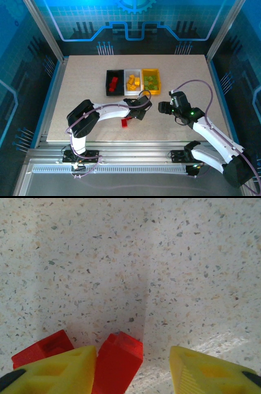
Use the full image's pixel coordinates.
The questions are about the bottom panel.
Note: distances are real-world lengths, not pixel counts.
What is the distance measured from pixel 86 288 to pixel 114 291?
0.071 feet

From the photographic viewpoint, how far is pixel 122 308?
0.388 ft

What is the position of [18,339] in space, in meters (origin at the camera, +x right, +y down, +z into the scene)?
(-0.089, 0.035, 0.125)

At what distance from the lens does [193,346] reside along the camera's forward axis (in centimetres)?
11.6

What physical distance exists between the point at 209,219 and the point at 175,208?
0.085 feet

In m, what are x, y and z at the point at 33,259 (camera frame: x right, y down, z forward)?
(-0.075, -0.028, 0.121)

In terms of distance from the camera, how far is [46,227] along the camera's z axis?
0.120 m

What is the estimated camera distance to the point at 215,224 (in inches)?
4.39

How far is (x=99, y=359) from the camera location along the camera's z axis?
0.307 ft

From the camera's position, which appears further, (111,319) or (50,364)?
(111,319)

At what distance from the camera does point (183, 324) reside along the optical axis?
0.116 meters

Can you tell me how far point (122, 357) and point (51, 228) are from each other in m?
0.106

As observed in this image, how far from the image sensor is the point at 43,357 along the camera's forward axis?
0.091 m

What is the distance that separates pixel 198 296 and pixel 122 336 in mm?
61

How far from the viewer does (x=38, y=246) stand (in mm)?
121

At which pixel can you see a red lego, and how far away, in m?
(118, 359), 0.090 m
